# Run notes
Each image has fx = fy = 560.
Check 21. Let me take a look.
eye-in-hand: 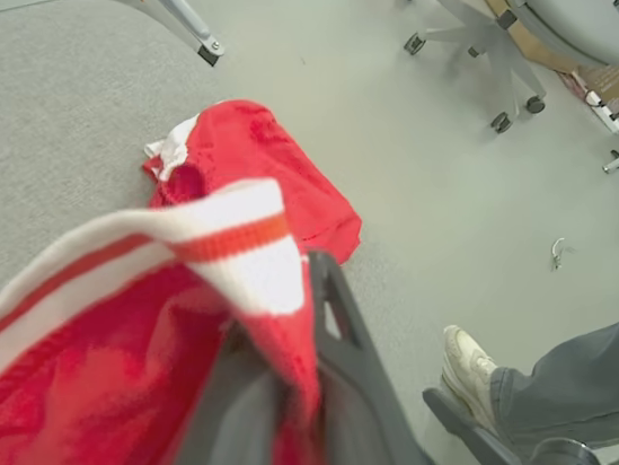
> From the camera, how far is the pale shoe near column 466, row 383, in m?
1.02 m.
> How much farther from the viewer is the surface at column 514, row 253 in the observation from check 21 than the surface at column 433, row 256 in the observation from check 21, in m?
0.22 m.
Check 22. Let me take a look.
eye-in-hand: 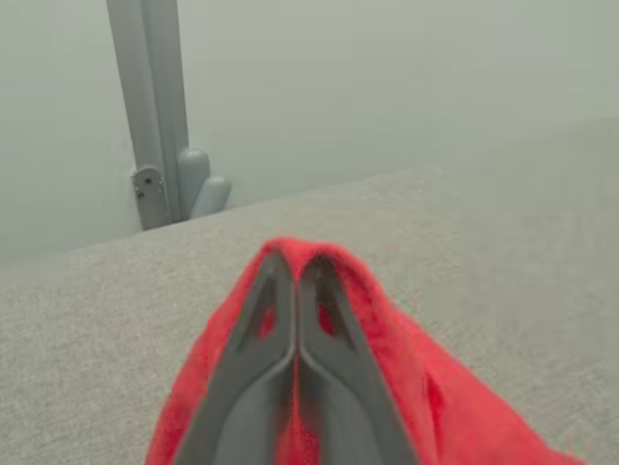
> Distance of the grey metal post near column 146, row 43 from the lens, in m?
0.54 m.
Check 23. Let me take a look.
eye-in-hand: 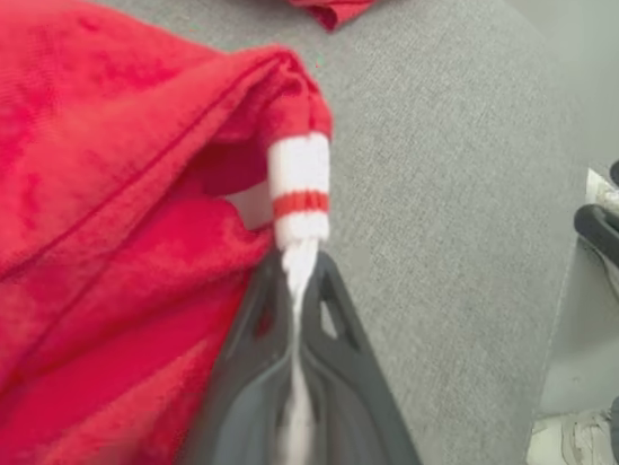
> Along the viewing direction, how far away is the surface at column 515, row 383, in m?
0.23 m.
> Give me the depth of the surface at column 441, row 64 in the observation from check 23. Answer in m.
0.30 m.
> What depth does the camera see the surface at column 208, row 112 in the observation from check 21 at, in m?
0.43 m.
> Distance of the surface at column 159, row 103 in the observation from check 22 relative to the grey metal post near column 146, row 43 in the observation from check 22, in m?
0.06 m.
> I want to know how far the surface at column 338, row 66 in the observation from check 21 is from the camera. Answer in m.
1.55 m.
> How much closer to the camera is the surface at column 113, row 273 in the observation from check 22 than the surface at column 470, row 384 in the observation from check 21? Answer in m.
0.68 m.
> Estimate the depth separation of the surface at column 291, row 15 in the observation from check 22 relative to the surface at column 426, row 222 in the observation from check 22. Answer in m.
0.22 m.
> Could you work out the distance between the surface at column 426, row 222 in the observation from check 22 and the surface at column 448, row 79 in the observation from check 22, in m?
0.44 m.
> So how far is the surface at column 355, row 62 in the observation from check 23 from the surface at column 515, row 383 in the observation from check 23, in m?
0.16 m.
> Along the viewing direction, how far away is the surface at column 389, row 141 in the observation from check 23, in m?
0.25 m.
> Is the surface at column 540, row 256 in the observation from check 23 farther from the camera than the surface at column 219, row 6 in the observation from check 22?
No.
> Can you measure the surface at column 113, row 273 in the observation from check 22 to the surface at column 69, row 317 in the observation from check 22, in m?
0.04 m.
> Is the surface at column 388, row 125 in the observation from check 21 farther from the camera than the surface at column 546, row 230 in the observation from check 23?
Yes.
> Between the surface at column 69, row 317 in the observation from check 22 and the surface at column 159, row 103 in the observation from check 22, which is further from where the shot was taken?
The surface at column 159, row 103 in the observation from check 22.
